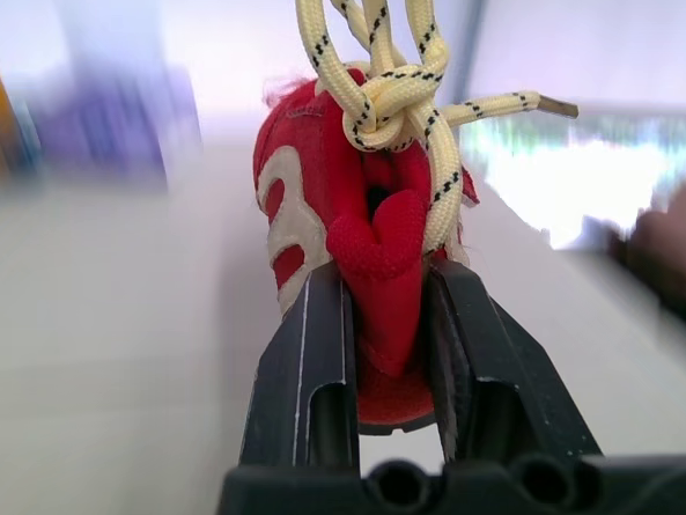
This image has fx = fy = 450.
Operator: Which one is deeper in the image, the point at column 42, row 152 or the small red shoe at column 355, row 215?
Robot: Farther: the point at column 42, row 152
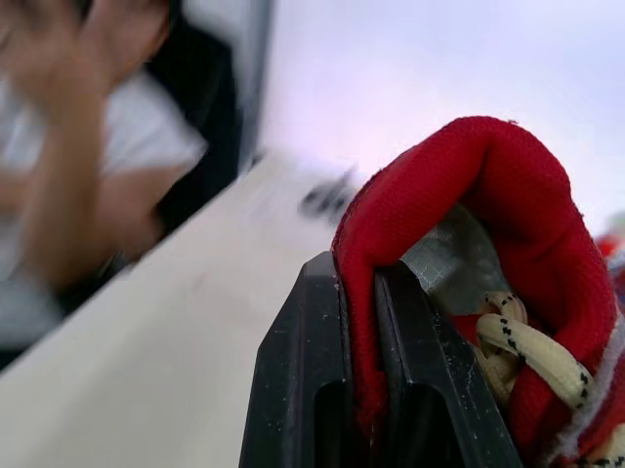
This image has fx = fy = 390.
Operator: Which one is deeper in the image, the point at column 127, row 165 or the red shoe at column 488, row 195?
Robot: Farther: the point at column 127, row 165
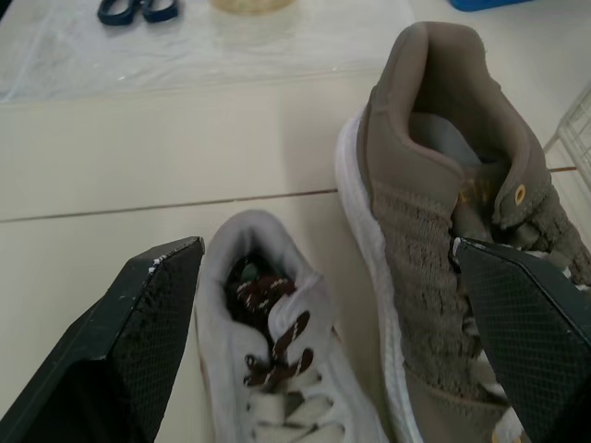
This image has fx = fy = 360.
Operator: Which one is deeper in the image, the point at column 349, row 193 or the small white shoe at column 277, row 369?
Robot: Farther: the point at column 349, row 193
